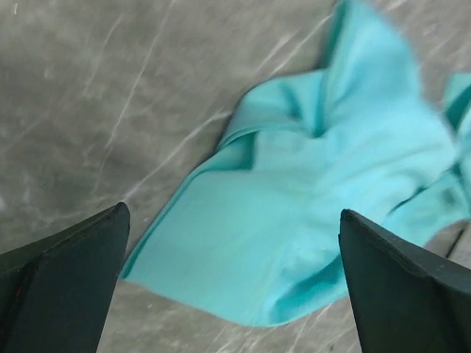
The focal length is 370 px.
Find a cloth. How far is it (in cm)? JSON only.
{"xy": [328, 140], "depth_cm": 25.5}
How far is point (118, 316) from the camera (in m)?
0.250
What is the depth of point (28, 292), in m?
0.082
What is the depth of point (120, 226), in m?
0.140
